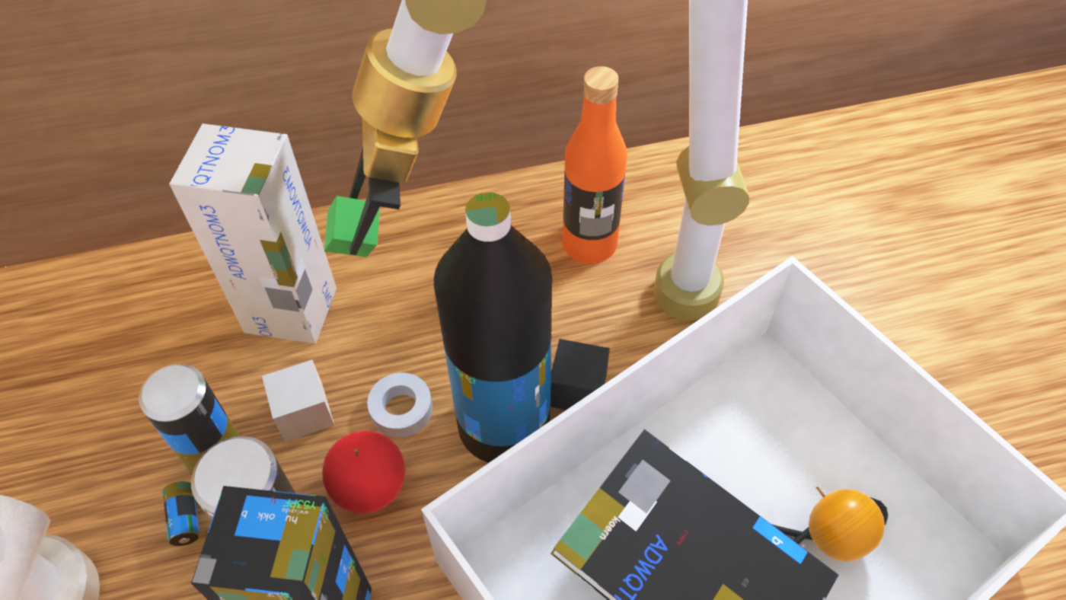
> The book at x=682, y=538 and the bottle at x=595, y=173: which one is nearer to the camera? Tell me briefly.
I'd say the book.
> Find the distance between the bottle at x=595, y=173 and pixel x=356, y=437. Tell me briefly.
Around 32.6cm, point to point.
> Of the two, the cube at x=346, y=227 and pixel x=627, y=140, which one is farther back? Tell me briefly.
The more distant is pixel x=627, y=140.
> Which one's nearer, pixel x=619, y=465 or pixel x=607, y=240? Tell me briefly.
It's pixel x=619, y=465.
